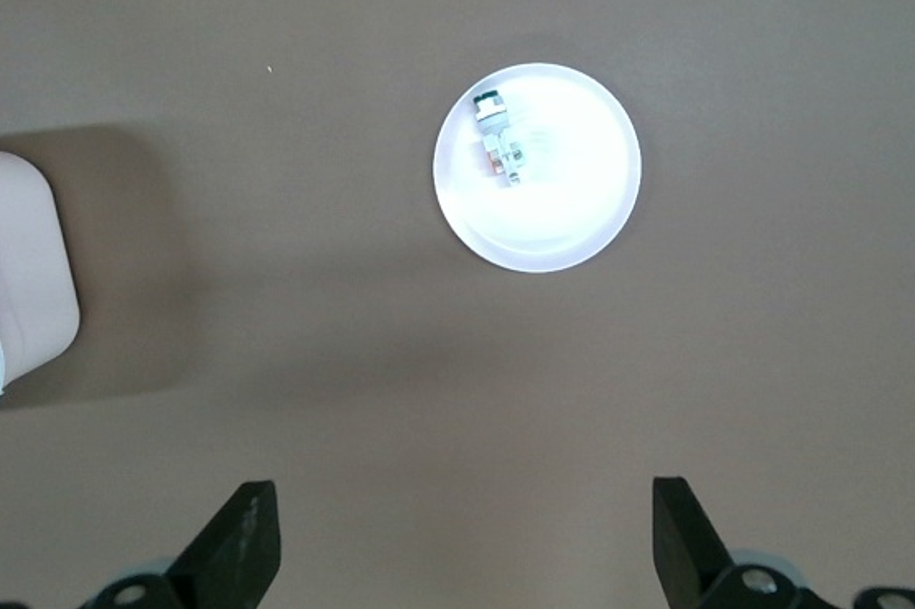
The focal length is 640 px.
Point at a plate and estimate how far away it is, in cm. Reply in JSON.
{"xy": [548, 223], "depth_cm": 59.0}
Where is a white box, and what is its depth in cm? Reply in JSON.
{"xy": [33, 323], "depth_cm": 52.7}
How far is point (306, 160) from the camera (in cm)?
58.4
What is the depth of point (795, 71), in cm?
57.0
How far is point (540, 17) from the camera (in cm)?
56.5
